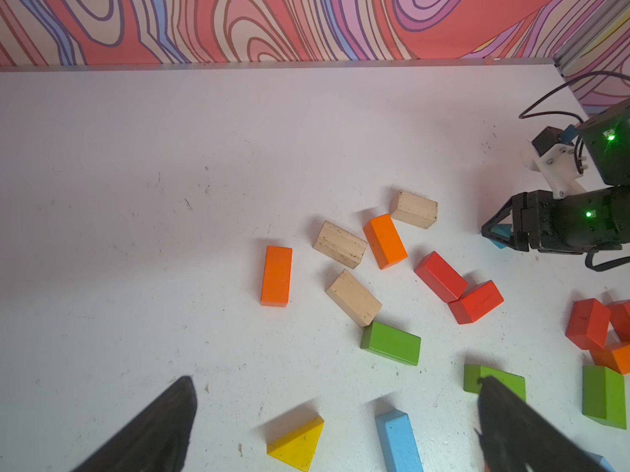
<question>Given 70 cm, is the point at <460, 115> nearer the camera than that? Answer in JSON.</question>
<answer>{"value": true}</answer>
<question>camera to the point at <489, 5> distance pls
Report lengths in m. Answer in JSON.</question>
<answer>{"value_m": 0.494}</answer>
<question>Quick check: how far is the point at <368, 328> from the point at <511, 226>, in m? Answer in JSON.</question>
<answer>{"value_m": 0.254}</answer>
